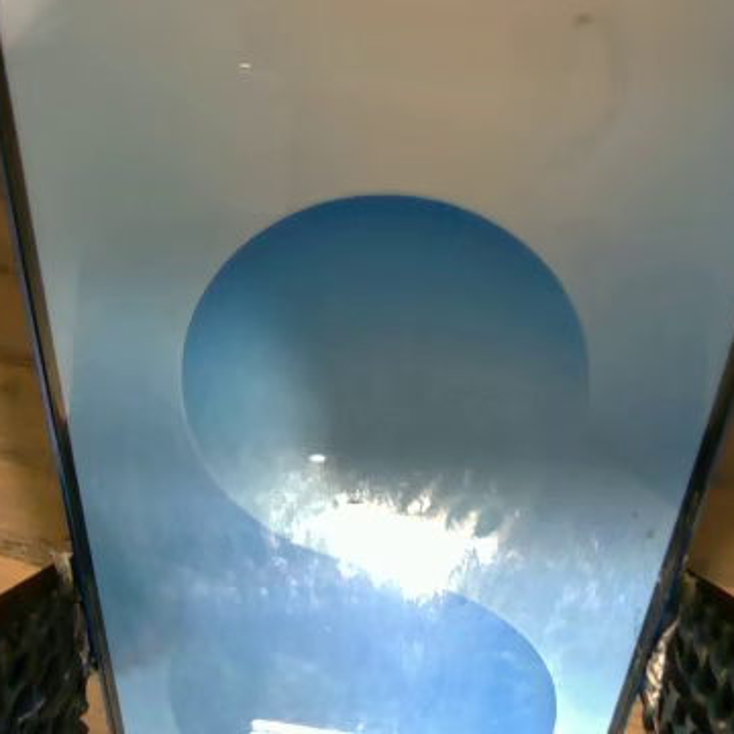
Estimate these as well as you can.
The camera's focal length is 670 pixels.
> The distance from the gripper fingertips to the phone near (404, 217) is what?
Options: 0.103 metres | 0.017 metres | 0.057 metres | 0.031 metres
0.057 metres
